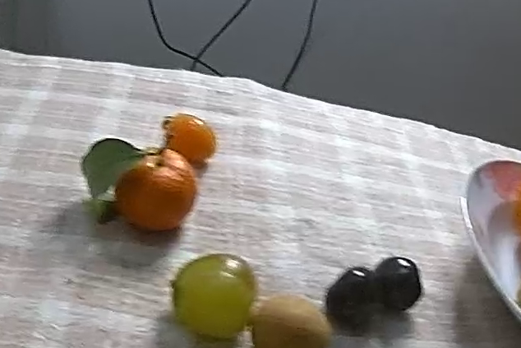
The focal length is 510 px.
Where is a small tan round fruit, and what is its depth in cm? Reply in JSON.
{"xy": [288, 325], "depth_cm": 18.3}
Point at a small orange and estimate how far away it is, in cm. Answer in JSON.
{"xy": [155, 192], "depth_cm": 21.1}
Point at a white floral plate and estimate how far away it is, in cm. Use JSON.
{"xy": [493, 187], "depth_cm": 28.4}
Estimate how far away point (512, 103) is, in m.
0.690
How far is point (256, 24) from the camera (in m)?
0.574
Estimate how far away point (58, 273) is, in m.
0.194
